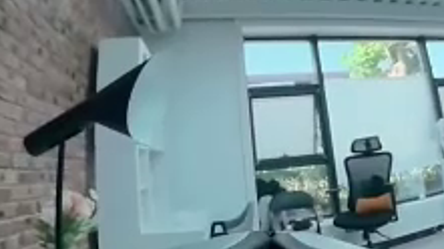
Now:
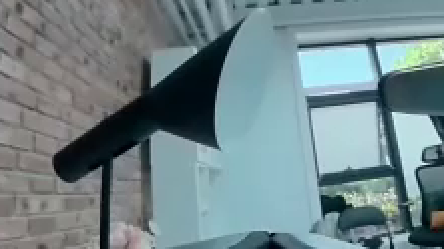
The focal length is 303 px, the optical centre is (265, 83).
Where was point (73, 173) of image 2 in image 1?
[32, 154]
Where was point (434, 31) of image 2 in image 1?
[375, 32]
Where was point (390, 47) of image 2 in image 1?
[333, 44]
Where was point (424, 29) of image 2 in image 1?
[365, 29]
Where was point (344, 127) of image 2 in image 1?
[282, 117]
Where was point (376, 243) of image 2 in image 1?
[306, 226]
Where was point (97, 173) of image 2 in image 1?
[51, 154]
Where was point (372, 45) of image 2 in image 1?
[315, 41]
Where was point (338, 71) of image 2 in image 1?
[279, 63]
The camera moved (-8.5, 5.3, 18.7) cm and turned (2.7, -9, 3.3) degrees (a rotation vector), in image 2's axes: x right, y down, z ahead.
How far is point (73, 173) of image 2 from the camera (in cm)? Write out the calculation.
Match in image 1: (32, 154)
Lens distortion: too large to triangulate
Depth ≈ 33.0 cm
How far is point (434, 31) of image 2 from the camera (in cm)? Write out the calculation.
Match in image 1: (375, 32)
Lens distortion: too large to triangulate
Depth ≈ 348.9 cm
